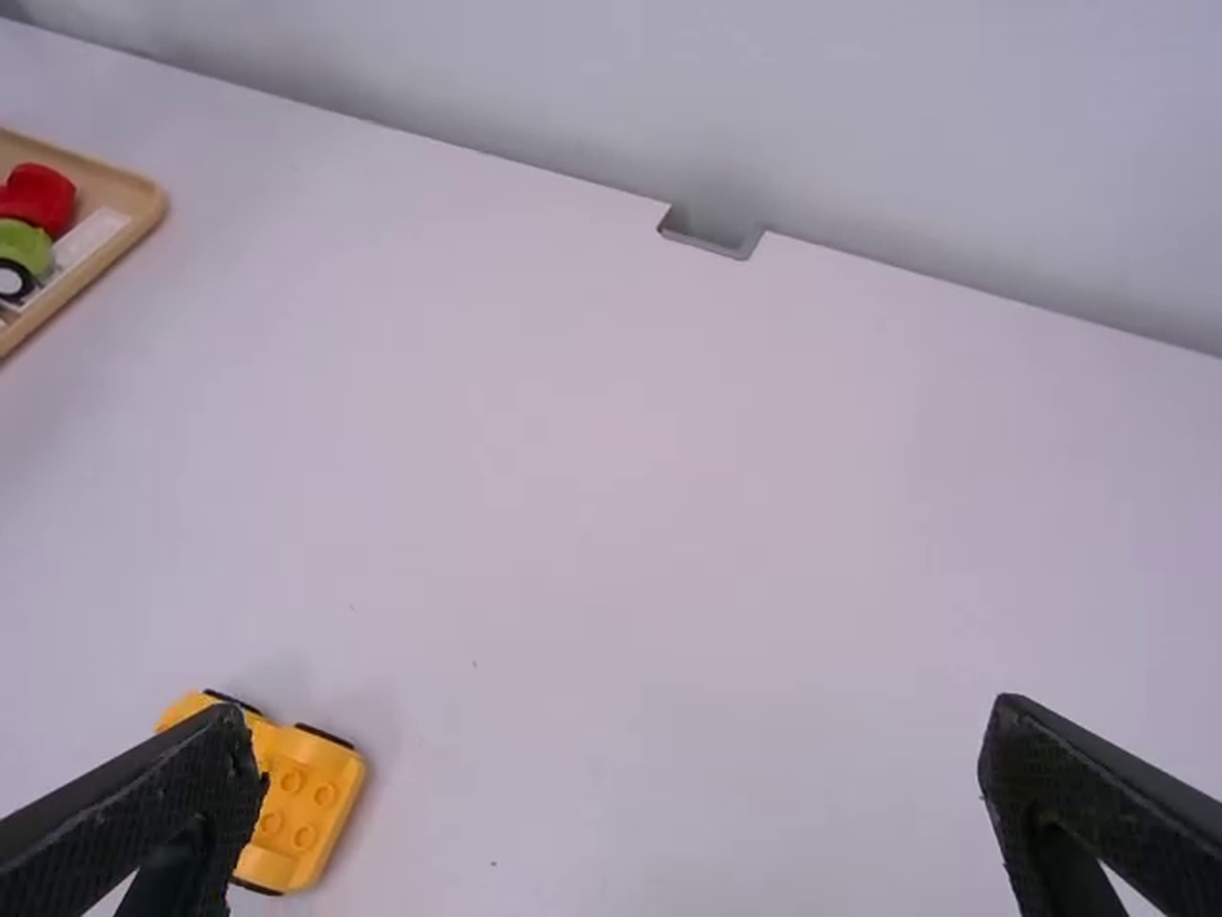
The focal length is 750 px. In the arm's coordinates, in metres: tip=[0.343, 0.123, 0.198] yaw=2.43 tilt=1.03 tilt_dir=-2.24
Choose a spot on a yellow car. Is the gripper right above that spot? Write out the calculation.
Yellow car: at (316, 772)
Going straight down, the gripper lands at: (668, 885)
Offset right in the picture ≈ -0.142 m
Offset up in the picture ≈ 0.040 m
Picture right, in the arm's axes = (cos(yaw), sin(yaw)) = (cos(2.43), sin(2.43)) = (-0.757, 0.653)
Picture up, in the arm's axes = (-sin(yaw), cos(yaw)) = (-0.653, -0.757)
Move = offset right × picture right + offset up × picture up = -0.142 × (-0.757, 0.653) + 0.040 × (-0.653, -0.757) = (0.081, -0.123) m
Goal = tip + move = (0.343, 0.123) + (0.081, -0.123) = (0.424, 0.000) m
Distance to move = √(0.081² + (-0.123)²) = 0.147 m
Lined up (within 0.02 m)? 0.147 ≥ 0.02, so no
